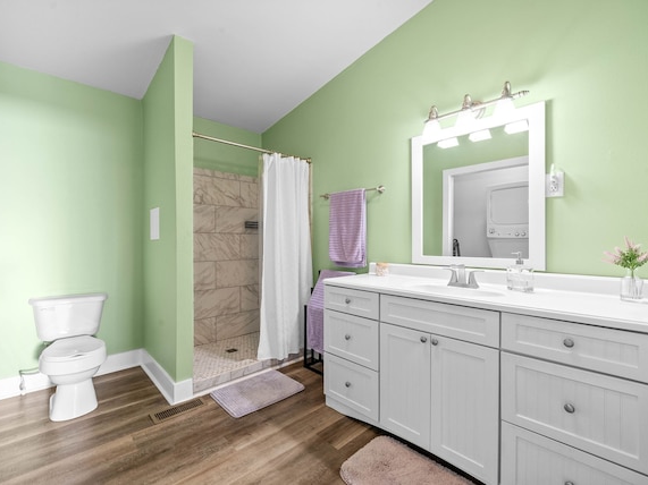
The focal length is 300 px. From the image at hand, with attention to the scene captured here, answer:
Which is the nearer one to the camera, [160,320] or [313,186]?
[160,320]

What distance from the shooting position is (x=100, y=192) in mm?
2455

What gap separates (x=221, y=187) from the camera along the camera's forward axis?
3183 millimetres

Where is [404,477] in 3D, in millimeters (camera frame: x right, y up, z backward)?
(370, -1094, -1418)

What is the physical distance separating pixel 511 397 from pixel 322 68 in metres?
2.62

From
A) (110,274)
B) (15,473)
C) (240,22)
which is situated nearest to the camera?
(15,473)

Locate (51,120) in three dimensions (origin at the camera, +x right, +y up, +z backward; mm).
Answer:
(-2109, 944, -2233)

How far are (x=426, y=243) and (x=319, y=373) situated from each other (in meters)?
1.38

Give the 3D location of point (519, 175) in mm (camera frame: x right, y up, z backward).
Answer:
(1100, 383, -1758)

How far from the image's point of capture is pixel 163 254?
2228 millimetres

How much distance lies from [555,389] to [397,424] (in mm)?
784

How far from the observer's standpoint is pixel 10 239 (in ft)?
6.79

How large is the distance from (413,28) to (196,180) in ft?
7.48

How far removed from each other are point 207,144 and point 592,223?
3.12 meters

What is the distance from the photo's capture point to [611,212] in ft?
4.93

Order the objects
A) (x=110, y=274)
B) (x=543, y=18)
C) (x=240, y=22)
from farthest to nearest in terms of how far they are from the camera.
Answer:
(x=110, y=274), (x=240, y=22), (x=543, y=18)

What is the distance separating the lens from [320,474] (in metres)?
1.45

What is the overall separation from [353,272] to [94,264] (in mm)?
2169

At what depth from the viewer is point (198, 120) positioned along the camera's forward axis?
303cm

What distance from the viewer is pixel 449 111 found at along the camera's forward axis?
201 centimetres

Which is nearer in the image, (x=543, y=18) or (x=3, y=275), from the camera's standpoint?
(x=543, y=18)

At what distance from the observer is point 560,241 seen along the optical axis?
1.64 meters

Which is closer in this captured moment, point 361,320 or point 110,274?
point 361,320
